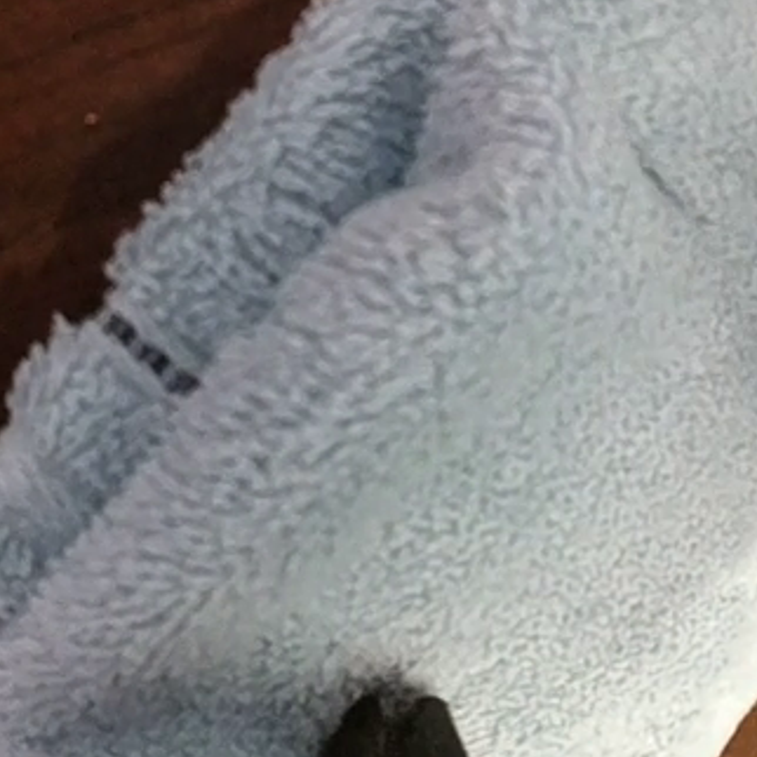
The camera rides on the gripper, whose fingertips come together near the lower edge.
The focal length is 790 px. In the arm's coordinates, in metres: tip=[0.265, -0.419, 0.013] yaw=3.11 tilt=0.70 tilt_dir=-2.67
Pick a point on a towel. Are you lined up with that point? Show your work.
Towel: pixel (490, 382)
Going straight down, the gripper lands at: (369, 711)
Error right in the picture ≈ -0.002 m
Error up in the picture ≈ 0.049 m
Picture right, in the arm's axes = (cos(yaw), sin(yaw)) = (cos(3.11), sin(3.11)) = (-1.000, 0.032)
Picture up, in the arm's axes = (-sin(yaw), cos(yaw)) = (-0.032, -1.000)
Move = error right × picture right + error up × picture up = -0.002 × (-1.000, 0.032) + 0.049 × (-0.032, -1.000) = (0.000, -0.049) m
Goal = tip + move = (0.265, -0.419) + (0.000, -0.049) = (0.265, -0.468) m
Length of the move = √(0.000² + (-0.049)²) = 0.049 m
Lined up (within 0.02 m)? 0.049 ≥ 0.02, so no
